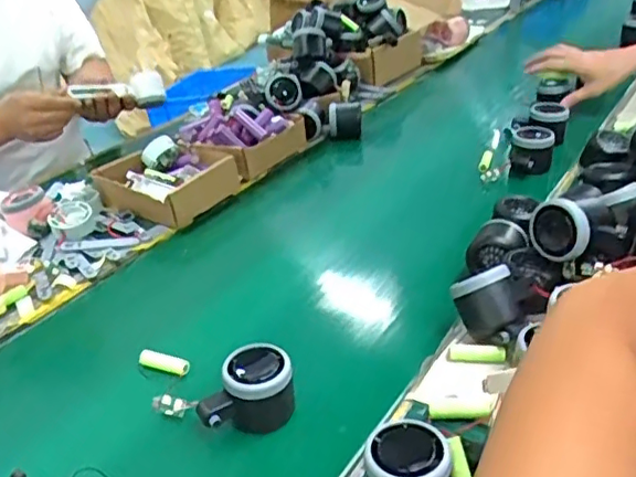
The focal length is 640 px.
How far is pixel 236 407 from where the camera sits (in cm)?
54.2

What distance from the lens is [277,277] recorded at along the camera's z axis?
1.249 metres

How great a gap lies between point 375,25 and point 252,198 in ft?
2.165

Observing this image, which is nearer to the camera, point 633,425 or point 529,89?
point 633,425

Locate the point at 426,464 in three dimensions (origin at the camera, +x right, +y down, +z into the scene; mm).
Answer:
(71, 148, 418)

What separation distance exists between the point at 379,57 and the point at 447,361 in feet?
3.340

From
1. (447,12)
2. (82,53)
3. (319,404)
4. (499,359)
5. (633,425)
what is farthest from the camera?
(447,12)

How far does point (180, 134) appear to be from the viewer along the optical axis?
1.089 meters

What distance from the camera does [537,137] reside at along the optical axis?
975 millimetres

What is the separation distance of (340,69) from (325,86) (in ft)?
0.249

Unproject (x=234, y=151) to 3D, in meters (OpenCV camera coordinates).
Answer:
(-0.126, -0.131, 0.963)

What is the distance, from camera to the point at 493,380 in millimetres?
438

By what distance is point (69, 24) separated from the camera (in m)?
1.449

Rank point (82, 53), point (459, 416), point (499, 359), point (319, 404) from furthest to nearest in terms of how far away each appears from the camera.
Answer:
point (82, 53), point (319, 404), point (499, 359), point (459, 416)

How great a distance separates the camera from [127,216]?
0.902 meters

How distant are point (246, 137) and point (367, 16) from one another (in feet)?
2.107

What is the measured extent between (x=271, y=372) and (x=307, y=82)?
2.582ft

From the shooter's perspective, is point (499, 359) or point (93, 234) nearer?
point (499, 359)

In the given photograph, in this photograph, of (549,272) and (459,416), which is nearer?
(459,416)

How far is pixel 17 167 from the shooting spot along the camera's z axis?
4.228 feet

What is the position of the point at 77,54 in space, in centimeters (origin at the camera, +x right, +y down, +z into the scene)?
(-56.0, -42.9, 148.5)

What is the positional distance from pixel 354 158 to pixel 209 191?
0.395m

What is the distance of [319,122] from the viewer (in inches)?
46.23
